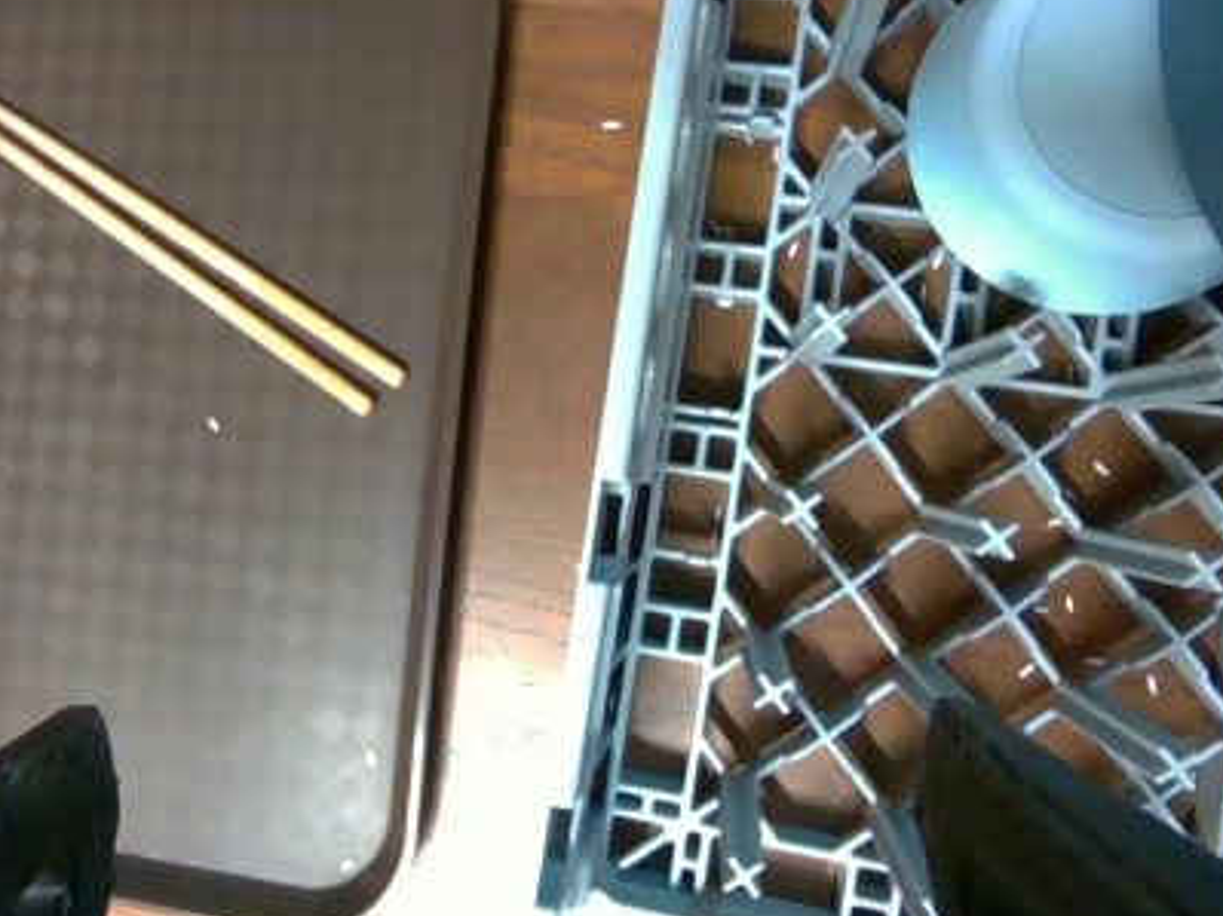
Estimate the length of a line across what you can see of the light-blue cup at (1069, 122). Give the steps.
Actual size ≈ 7.1 cm
Edges: (907, 153), (1163, 105)
Size in pixels = √((1163 - 907)² + (153 - 105)²) = 260 px
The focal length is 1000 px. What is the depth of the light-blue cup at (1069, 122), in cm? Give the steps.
Distance from the camera = focal length × actual size / size in pixels = 1000 × 7.1 / 260 = 27.3 cm
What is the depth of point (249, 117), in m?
0.414
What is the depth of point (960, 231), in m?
0.304
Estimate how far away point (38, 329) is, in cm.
42.8
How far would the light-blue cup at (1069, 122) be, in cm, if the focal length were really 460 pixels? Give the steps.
Distance from the camera = focal length × actual size / size in pixels = 460 × 7.1 / 260 = 12.6 cm
